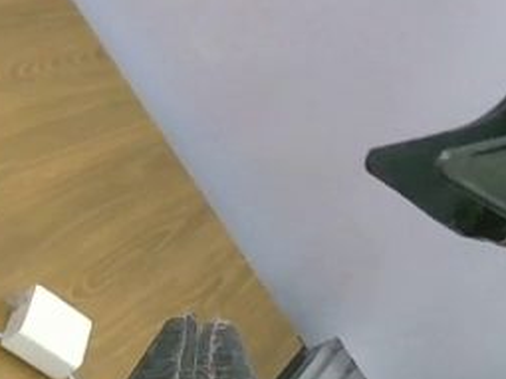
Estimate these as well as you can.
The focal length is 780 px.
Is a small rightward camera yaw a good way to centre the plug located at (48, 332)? no
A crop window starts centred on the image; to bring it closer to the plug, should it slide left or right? left
